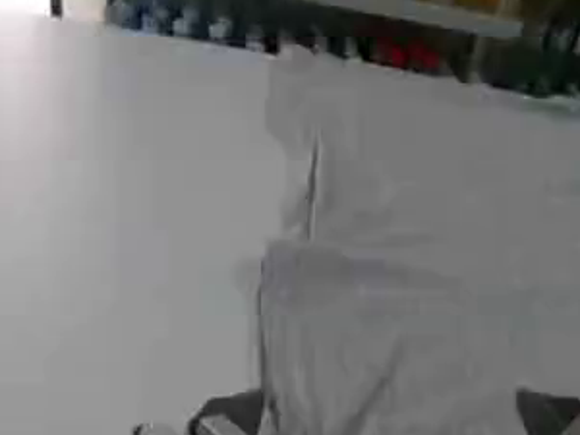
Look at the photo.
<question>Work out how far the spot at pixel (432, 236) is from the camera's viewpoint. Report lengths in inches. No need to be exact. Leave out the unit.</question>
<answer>15</answer>
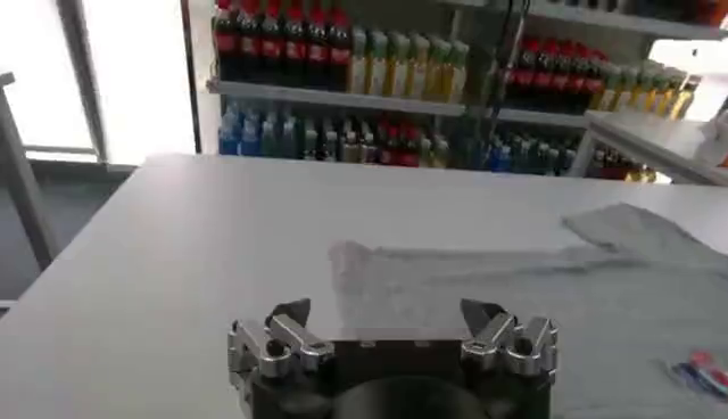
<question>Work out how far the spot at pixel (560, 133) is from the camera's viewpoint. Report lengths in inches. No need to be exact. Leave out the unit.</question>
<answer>66</answer>
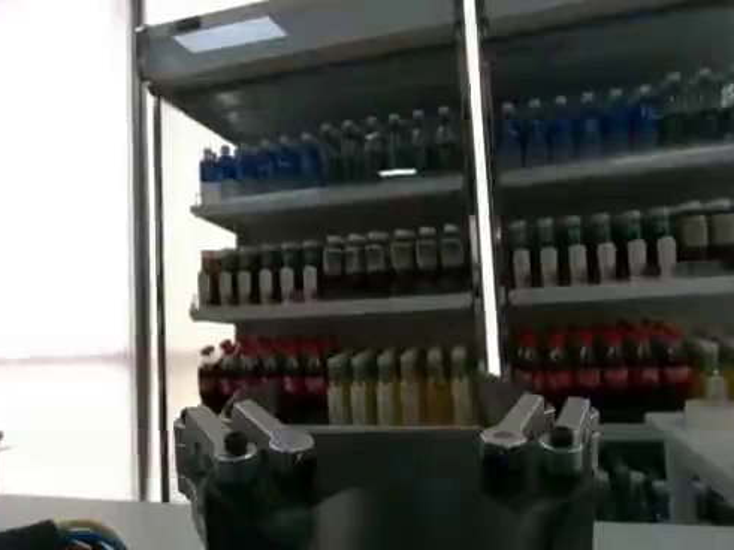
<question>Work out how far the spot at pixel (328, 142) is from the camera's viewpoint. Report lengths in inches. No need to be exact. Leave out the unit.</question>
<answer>62</answer>
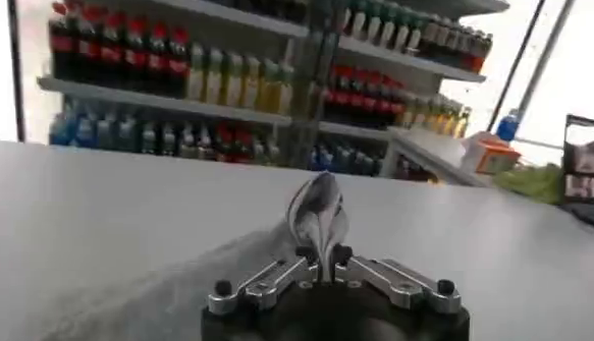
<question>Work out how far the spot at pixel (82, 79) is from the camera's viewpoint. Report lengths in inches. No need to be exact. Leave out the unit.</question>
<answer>45</answer>
